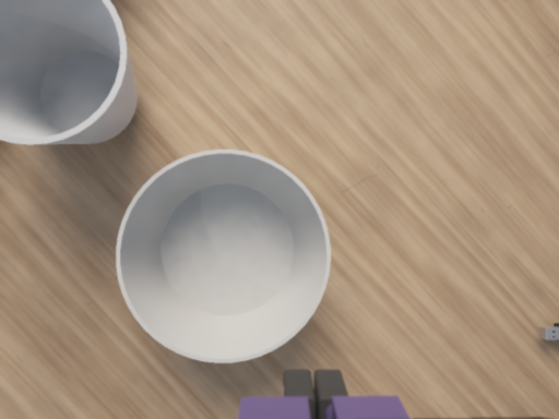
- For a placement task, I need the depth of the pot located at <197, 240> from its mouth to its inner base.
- 0.047 meters
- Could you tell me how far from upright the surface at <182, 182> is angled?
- 16°
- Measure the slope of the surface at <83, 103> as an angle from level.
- 0°
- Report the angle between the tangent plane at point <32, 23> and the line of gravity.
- 10°
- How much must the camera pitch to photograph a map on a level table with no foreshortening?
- 5°
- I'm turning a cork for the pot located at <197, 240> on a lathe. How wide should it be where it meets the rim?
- 0.113 meters
